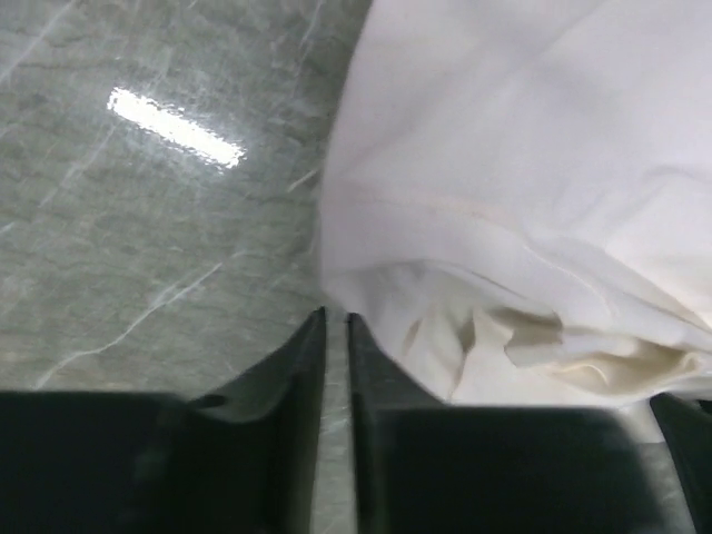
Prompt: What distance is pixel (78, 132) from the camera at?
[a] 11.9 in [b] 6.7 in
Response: [b] 6.7 in

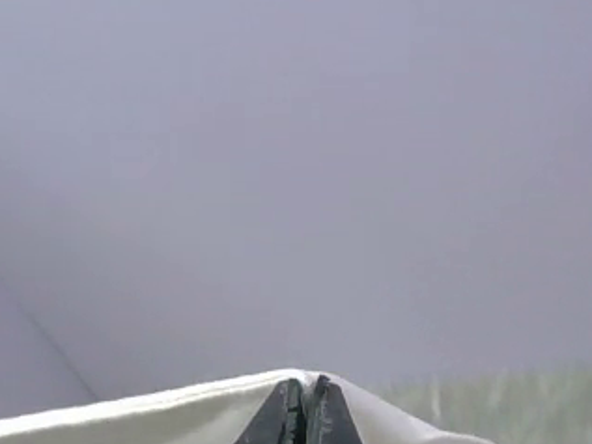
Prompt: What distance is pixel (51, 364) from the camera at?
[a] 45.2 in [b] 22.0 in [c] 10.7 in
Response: [a] 45.2 in

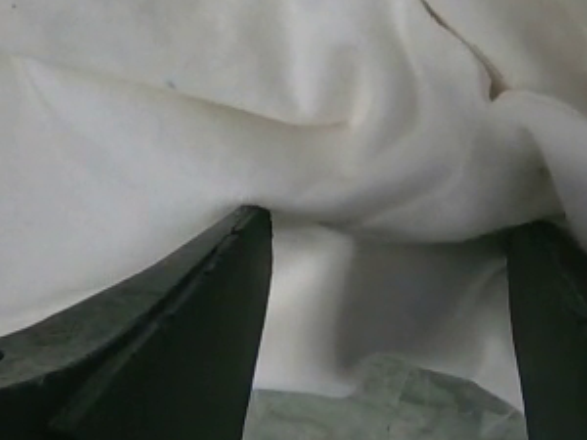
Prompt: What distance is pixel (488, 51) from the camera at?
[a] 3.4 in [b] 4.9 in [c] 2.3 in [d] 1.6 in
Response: [b] 4.9 in

